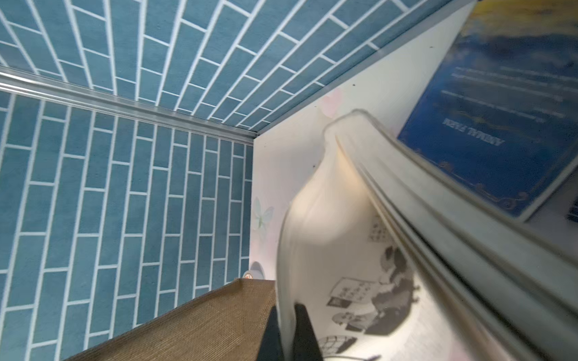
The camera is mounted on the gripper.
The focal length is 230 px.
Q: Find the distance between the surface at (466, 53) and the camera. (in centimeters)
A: Somewhere near 24 centimeters.
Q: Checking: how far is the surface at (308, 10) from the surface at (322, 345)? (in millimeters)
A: Roughly 338 millimeters in a straight line.
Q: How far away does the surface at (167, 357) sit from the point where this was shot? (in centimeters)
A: About 23 centimeters from the camera.
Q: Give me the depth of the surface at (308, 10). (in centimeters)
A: About 30 centimeters from the camera.
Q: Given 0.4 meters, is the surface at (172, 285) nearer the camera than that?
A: No
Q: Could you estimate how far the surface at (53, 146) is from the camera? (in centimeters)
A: Around 45 centimeters.
